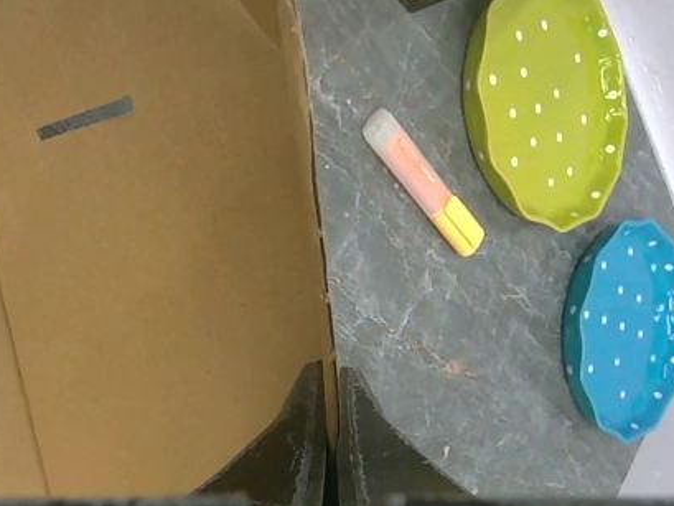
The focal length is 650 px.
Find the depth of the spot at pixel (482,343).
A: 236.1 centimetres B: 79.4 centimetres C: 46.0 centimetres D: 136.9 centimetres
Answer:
C
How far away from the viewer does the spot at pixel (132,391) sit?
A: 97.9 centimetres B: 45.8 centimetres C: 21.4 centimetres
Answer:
C
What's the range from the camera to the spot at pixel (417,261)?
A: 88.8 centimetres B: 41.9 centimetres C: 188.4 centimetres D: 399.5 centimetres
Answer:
B
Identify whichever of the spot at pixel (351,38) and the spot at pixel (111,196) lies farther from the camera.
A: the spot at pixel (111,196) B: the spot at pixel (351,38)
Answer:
B
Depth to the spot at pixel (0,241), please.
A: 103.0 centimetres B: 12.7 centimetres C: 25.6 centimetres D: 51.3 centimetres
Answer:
C
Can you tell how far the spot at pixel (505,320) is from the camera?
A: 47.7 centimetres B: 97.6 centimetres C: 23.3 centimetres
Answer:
A
